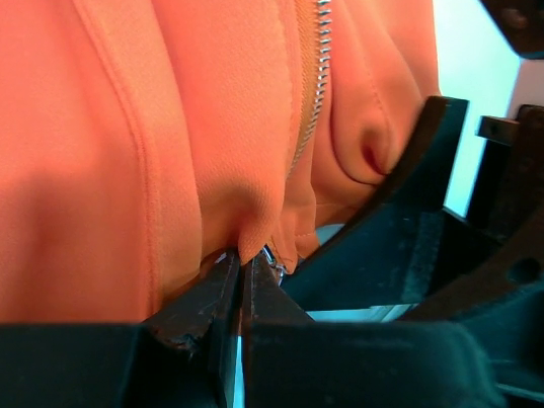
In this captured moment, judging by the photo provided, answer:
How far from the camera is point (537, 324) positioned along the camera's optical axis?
0.12 meters

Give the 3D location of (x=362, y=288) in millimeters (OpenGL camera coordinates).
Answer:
(43, -40, -190)

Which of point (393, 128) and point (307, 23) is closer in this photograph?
point (307, 23)

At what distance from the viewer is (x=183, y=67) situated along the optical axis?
121mm

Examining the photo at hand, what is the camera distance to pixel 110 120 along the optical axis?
11.5 centimetres

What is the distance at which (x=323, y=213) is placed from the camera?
0.20 metres

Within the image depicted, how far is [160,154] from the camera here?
117 mm

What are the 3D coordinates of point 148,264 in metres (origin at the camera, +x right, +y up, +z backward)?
(-0.038, -0.018, -0.119)

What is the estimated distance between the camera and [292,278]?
17.5 cm

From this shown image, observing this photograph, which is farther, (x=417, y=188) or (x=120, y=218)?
(x=417, y=188)

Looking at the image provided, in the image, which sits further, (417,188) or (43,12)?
(417,188)

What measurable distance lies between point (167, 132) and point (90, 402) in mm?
97

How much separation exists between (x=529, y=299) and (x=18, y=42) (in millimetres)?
163

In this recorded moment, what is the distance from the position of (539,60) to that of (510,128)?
2.9 centimetres

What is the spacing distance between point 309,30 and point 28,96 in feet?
0.29

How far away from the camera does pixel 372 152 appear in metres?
0.19

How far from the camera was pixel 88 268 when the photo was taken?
122 millimetres
